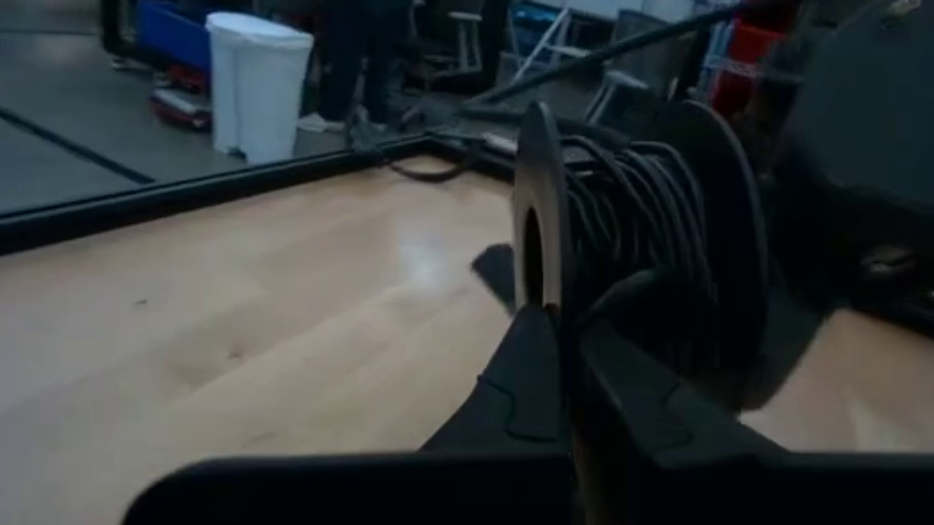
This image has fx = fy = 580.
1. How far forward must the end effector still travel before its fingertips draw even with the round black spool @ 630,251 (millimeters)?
10 mm
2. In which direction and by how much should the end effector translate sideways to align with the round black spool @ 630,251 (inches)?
right 0.5 in
